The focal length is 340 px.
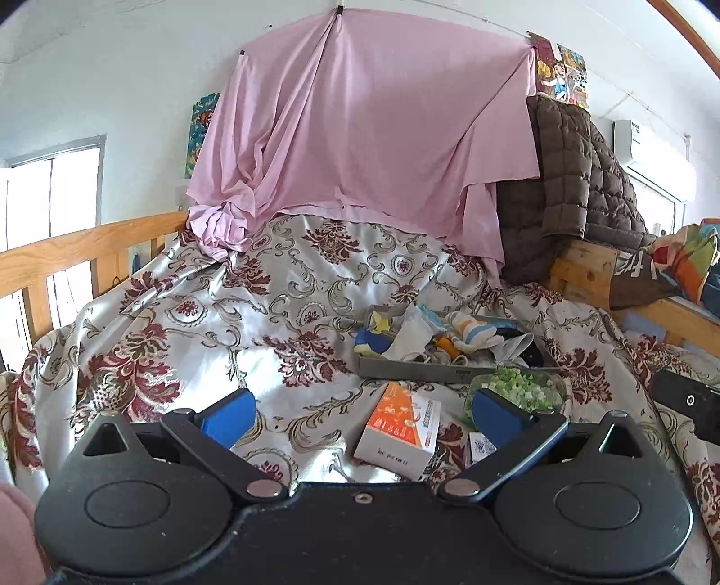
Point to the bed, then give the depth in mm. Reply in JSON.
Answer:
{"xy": [189, 315], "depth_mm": 444}

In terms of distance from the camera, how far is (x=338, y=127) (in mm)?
1127

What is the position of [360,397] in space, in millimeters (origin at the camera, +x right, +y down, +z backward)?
(-4, 119, -451)

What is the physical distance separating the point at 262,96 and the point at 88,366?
122.0cm

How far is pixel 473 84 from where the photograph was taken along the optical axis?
1143 millimetres

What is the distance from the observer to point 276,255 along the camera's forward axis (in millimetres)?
816

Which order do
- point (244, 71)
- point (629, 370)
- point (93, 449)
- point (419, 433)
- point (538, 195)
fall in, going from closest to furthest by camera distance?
point (93, 449)
point (419, 433)
point (629, 370)
point (538, 195)
point (244, 71)

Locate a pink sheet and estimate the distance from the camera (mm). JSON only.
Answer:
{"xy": [360, 131], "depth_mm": 1152}

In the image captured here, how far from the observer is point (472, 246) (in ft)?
3.29

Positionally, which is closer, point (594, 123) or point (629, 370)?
point (629, 370)

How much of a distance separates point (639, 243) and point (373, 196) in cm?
96.2

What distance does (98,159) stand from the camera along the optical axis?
1.10 metres

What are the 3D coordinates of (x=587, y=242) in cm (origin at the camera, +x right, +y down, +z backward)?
(65.5, -19.9, -81.5)

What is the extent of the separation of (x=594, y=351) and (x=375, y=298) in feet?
1.67

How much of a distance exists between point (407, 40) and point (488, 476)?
5.188 ft

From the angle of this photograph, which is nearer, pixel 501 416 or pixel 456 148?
pixel 501 416

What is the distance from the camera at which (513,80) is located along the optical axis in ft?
3.61

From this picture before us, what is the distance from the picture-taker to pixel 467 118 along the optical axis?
1.17m

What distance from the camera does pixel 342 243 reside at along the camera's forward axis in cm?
90.9
